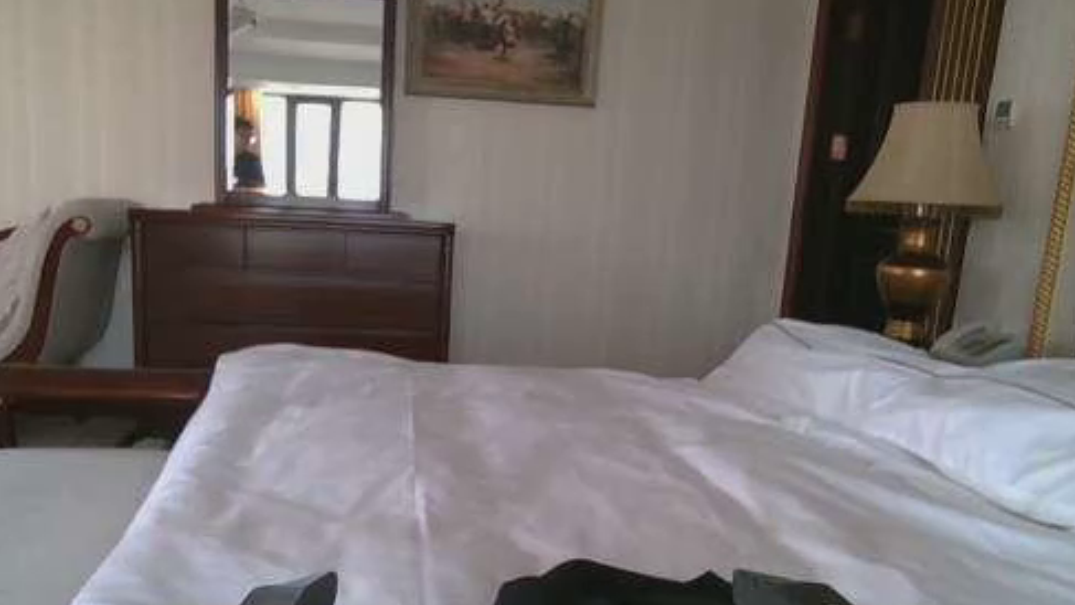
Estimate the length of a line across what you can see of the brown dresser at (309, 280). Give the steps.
Real size ≈ 113.9 cm
Opposite edges: (134, 288), (451, 275)
Size in the image = √((451 − 134)² + (288 − 275)²) = 317 px
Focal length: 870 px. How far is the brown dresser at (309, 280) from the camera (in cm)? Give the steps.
Depth = focal length × real size ÷ size in the image = 870 × 113.9 ÷ 317 = 312.6 cm
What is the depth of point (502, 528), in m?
0.894
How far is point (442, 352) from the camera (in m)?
3.302
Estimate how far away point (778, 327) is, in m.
1.828
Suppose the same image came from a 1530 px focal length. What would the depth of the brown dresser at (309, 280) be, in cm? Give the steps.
Depth = focal length × real size ÷ size in the image = 1530 × 113.9 ÷ 317 = 549.7 cm
